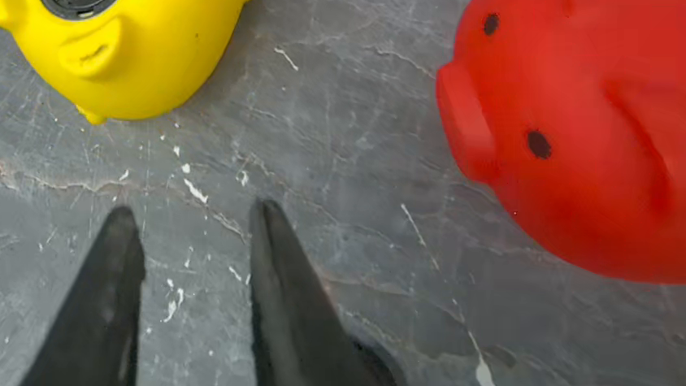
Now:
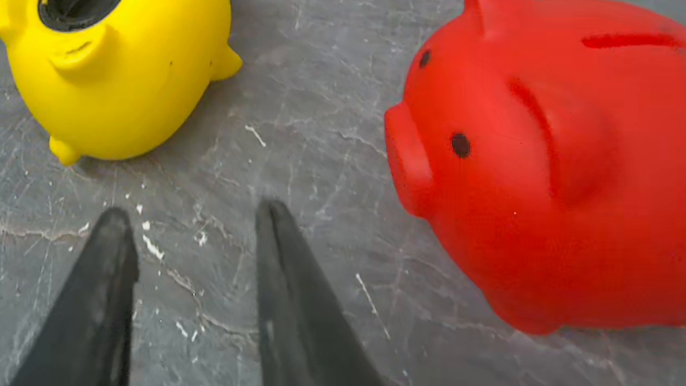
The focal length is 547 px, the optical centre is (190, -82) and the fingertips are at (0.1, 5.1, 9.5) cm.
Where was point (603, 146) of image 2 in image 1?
out of view
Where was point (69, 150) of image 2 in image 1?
[97, 116]
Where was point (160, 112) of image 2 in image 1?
[189, 72]
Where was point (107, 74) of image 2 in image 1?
[129, 66]
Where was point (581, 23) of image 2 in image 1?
out of view
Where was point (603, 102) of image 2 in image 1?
out of view
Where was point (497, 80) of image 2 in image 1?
[590, 82]
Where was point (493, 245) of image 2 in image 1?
[572, 235]
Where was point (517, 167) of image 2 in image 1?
[611, 183]
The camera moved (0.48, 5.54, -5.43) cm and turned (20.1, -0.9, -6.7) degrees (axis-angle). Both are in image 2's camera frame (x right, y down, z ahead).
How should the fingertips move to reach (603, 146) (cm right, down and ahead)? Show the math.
Match in image 1: out of view, so can't triangulate
Depth by eye ≈ 15.1 cm
Right of the camera ≈ 11.4 cm
Down from the camera ≈ 5.9 cm
From the fingertips = (right, down, depth) - fingertips = (11.4, 5.9, 15.1) - (0.1, 5.1, 9.5) = (11.3, 0.8, 5.6) cm
Between the fingers? no
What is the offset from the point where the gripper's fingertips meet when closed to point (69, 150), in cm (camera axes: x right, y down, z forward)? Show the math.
Match in image 1: (97, 116)
Lens distortion: small
Corrected for the turn = (97, 116) rotated by (-20.1, 0.9, 6.7) degrees = (46, 359)
Parallax in y = 359 - 150 = 209 px
Pixels from centre = 359 - (-82) = 441 px
Depth = (focal length × move down - pixels from centre × move ahead) / parallax = (547 × 5.54 - 441 × (-5.43)) / 209 = (3030.38 - (-2394.63)) / 209 = 5425.01 / 209 = 26.0 cm
Right of the camera ≈ -5.8 cm
Down from the camera ≈ 10.3 cm
From the fingertips = (right, down, depth) - fingertips = (-5.8, 10.3, 26.0) - (0.1, 5.1, 9.5) = (-5.9, 5.2, 16.5) cm
Between the fingers? no
